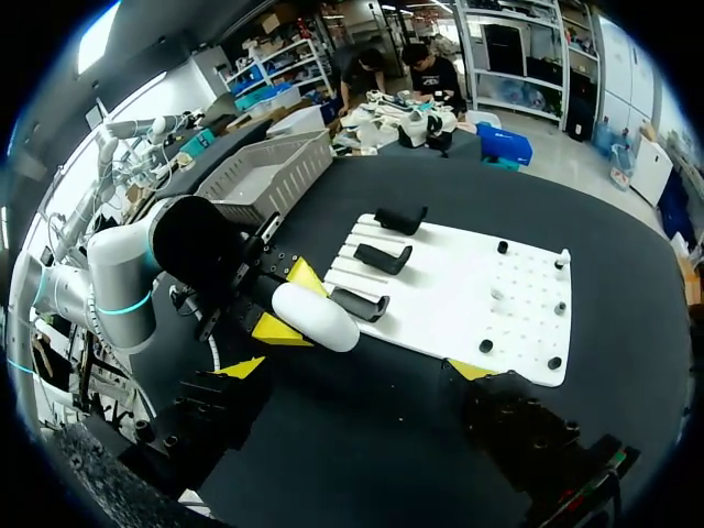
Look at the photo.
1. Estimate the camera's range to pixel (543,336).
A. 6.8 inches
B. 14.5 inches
A
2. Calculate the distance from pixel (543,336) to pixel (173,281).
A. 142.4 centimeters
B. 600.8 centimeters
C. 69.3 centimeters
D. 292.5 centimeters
C
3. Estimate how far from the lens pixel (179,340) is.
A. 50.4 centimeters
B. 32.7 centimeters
B
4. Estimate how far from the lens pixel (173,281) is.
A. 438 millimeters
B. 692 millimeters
A
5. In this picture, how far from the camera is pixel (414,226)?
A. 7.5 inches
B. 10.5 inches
B
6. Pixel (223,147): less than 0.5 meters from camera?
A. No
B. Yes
A
